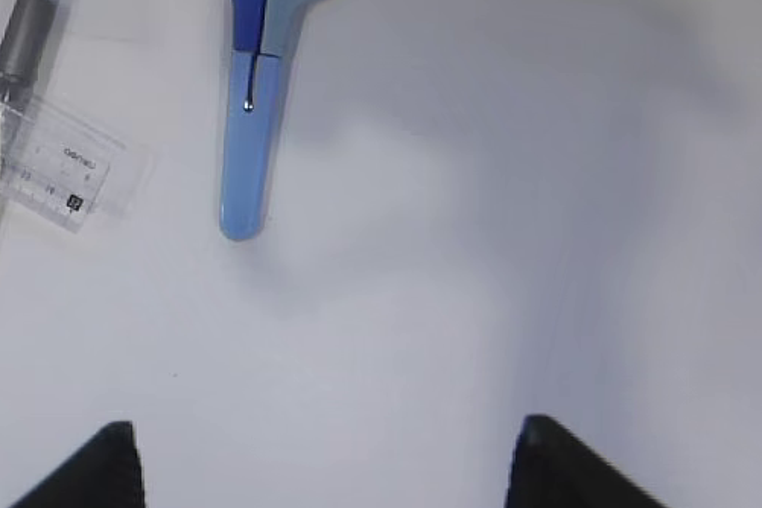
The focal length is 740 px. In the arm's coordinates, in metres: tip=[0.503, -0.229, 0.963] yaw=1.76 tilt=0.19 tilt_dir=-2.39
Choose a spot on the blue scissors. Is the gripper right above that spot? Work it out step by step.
Blue scissors: pixel (259, 53)
Where the gripper would land: (359, 232)
Offset right in the picture ≈ -0.037 m
Offset up in the picture ≈ 0.065 m
Picture right, in the arm's axes = (cos(yaw), sin(yaw)) = (cos(1.76), sin(1.76)) = (-0.188, 0.982)
Picture up, in the arm's axes = (-sin(yaw), cos(yaw)) = (-0.982, -0.188)
Move = offset right × picture right + offset up × picture up = -0.037 × (-0.188, 0.982) + 0.065 × (-0.982, -0.188) = (-0.057, -0.049) m
Goal = tip + move = (0.503, -0.229) + (-0.057, -0.049) = (0.446, -0.278) m
Length of the move = √((-0.057)² + (-0.049)²) = 0.075 m
Lined up (within 0.02 m)? 0.075 ≥ 0.02, so no
